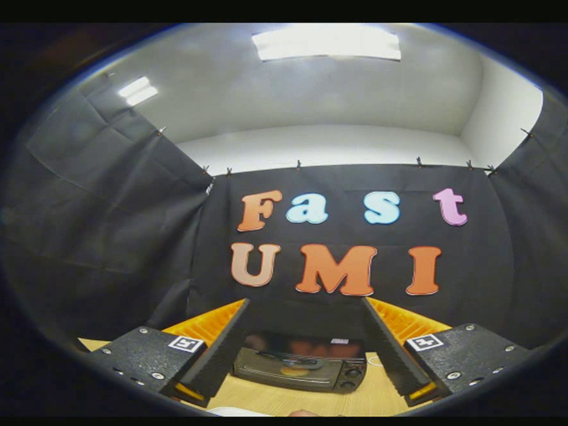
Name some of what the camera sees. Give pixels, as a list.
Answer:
- wooden table (271, 400)
- thin white cord (375, 360)
- dark toaster oven (300, 369)

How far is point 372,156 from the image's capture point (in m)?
2.157

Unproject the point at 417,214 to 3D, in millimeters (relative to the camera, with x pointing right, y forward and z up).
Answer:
(705, 959, 2)

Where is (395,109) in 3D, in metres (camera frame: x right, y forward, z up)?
(1.316, 2.041, 1.522)

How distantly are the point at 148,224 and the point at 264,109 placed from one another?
2.122 m

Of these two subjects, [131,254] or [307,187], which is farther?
[307,187]

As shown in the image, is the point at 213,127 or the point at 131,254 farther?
the point at 213,127

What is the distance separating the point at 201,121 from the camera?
99.19 inches

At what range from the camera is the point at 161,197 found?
1.099m

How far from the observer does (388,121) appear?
2262 millimetres

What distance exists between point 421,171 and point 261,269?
1157 millimetres

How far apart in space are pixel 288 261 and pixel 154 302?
86.7cm

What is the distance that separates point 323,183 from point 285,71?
1.654 m

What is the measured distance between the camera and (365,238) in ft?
3.273

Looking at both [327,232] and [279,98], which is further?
[279,98]

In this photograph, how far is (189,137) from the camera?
2.812 metres

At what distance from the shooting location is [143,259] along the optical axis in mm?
909

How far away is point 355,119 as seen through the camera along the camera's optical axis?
7.696 ft
